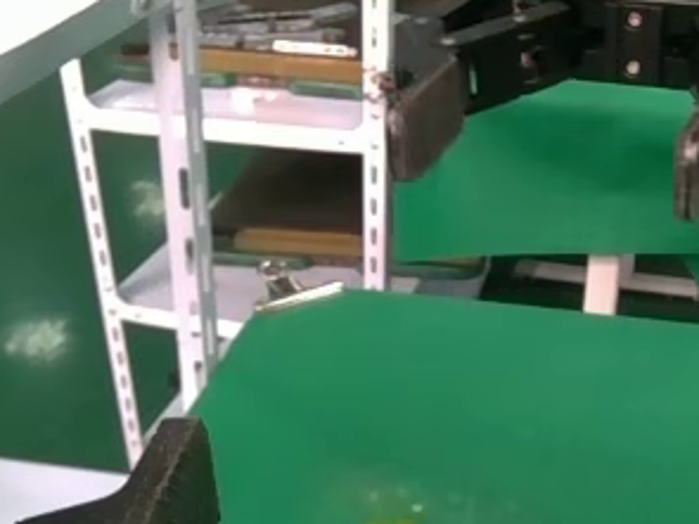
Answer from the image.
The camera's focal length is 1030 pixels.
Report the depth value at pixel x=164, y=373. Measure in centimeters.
It's 209 centimeters away.
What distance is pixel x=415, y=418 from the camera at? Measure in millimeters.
Close to 681 millimeters.
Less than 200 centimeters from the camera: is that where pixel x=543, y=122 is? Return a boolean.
True
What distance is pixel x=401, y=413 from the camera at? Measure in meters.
That's 0.69 meters.
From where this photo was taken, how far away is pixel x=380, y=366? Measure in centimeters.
Pixel x=380, y=366 sits about 74 centimeters away.
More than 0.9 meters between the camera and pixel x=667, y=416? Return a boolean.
False
